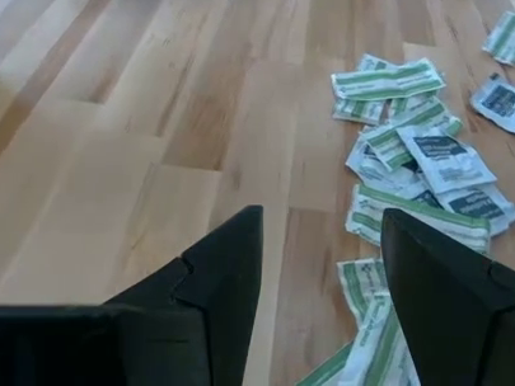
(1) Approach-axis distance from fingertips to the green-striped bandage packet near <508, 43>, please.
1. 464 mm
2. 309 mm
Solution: 2
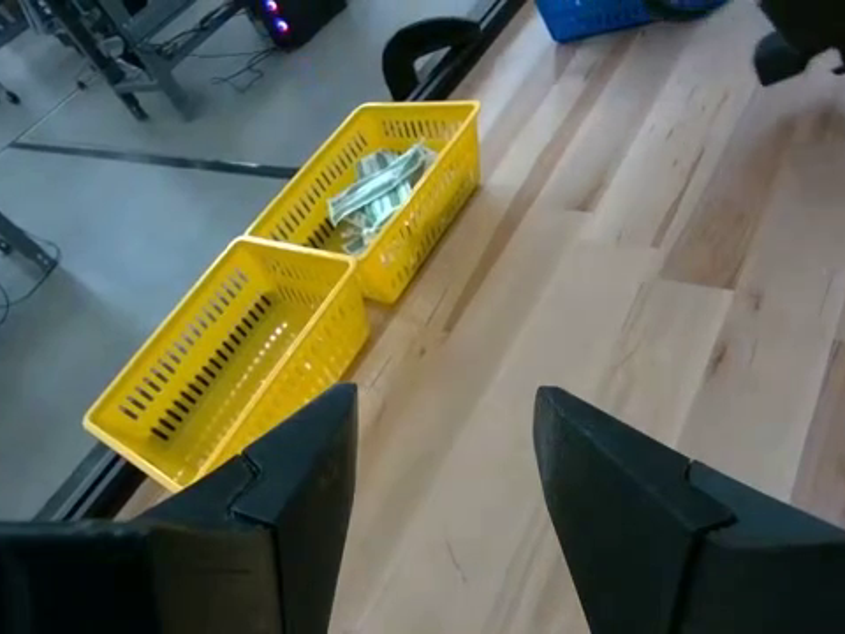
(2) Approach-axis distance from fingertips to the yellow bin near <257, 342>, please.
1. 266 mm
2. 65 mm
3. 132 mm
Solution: 1
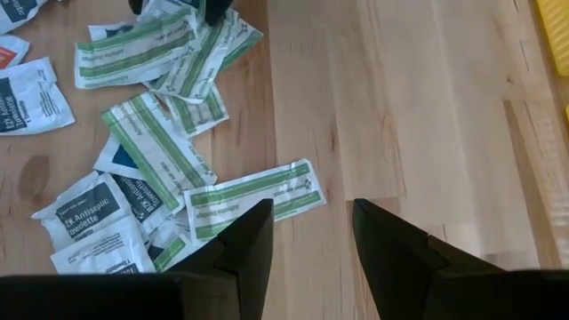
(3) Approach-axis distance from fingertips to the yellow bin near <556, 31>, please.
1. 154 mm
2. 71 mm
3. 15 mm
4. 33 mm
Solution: 1
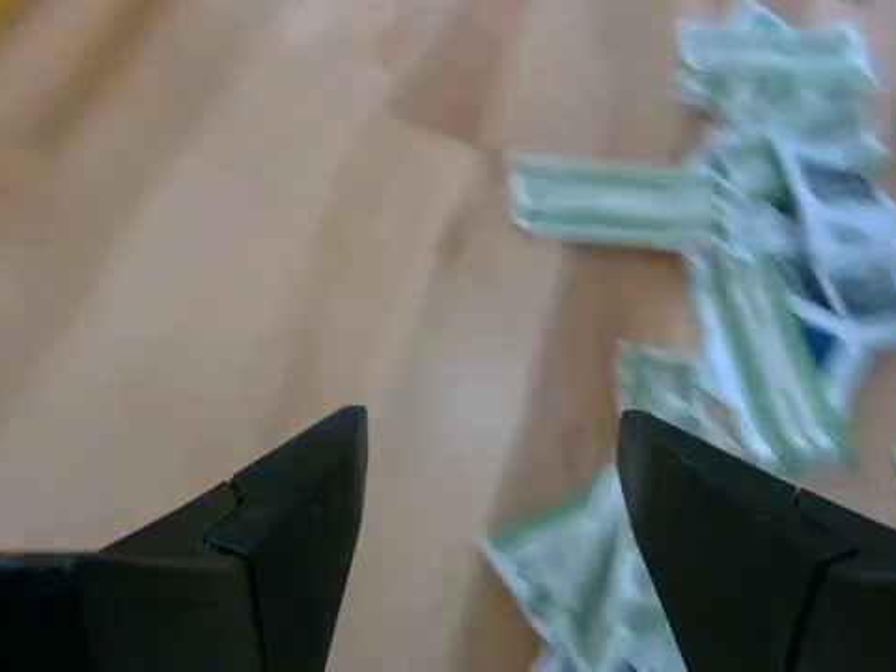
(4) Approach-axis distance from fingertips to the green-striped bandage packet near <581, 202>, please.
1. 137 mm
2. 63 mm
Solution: 1
